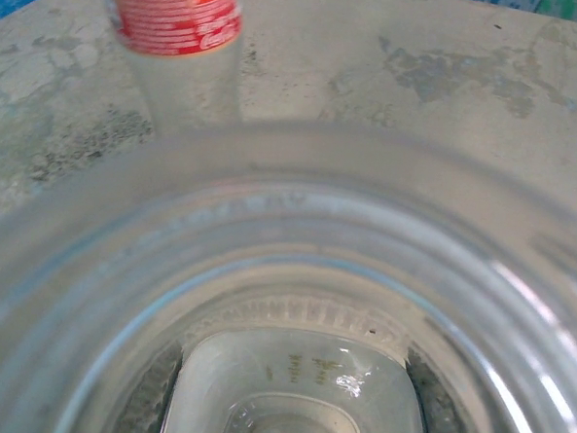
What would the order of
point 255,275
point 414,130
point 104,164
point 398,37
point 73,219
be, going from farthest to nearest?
point 398,37, point 414,130, point 104,164, point 73,219, point 255,275

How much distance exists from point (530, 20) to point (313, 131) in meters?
0.344

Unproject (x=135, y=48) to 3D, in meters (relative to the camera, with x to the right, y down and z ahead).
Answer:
(-0.068, -0.075, 0.167)

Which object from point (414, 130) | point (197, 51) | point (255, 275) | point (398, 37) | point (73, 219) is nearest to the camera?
point (197, 51)

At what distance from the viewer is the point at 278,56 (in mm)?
384

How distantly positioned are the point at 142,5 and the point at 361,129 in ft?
0.692

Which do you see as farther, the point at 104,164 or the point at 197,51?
the point at 104,164

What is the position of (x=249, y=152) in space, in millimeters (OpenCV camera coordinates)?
(-31, -51, 301)

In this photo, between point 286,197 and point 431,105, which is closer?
point 286,197

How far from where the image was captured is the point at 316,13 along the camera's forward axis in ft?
1.450

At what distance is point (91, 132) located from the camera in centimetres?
30.9

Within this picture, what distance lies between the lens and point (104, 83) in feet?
1.145

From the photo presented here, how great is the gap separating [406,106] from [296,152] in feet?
0.394

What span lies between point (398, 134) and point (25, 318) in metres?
0.297

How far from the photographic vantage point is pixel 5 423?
0.632ft

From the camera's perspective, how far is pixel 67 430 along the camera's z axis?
19.2cm

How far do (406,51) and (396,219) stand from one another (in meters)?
0.227

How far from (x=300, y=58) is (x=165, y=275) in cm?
26.2

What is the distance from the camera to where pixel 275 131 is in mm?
317

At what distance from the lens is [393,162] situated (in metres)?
0.301

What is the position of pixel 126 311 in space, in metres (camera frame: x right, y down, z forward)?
(-0.096, 0.056, 0.223)

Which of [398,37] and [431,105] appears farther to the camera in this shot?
[398,37]

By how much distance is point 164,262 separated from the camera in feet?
0.792
